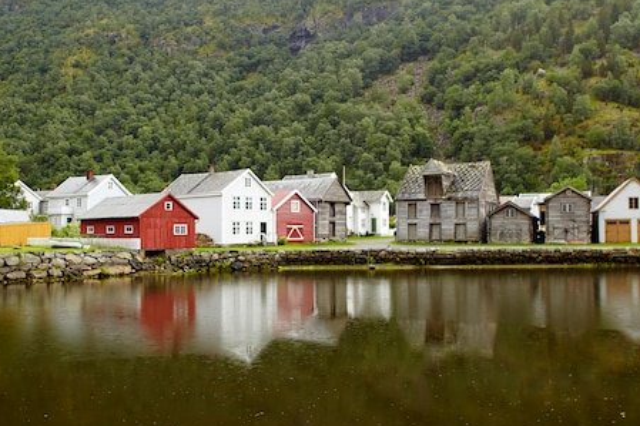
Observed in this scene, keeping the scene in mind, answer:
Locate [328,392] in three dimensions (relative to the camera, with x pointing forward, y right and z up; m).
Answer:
(13.84, 0.17, -3.70)

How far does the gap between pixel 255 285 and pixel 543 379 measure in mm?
22800

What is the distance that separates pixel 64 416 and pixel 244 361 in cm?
536

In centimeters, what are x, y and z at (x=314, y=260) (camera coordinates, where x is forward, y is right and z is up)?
(4924, -44, -345)

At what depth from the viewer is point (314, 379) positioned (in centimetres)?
1489

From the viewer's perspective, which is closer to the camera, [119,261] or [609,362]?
[609,362]

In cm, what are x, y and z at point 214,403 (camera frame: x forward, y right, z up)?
(1303, -206, -373)

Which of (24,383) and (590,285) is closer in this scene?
(24,383)

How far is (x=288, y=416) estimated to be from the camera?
12.2m

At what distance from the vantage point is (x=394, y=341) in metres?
19.4

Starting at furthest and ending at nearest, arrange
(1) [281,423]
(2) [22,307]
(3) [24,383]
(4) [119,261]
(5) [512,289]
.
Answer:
(4) [119,261]
(5) [512,289]
(2) [22,307]
(3) [24,383]
(1) [281,423]

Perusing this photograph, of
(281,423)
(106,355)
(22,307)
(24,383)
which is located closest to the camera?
(281,423)

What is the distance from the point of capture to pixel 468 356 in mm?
17243

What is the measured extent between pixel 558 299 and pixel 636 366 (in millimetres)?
13255

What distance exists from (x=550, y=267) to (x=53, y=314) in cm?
3443

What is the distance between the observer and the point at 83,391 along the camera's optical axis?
13.9m

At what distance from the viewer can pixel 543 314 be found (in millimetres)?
24649

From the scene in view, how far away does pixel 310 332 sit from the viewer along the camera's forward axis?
829 inches

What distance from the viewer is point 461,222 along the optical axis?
6222 cm

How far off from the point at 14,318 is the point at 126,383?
12.0m

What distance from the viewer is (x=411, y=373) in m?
15.5

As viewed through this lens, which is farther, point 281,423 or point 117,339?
point 117,339

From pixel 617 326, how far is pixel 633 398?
891 centimetres
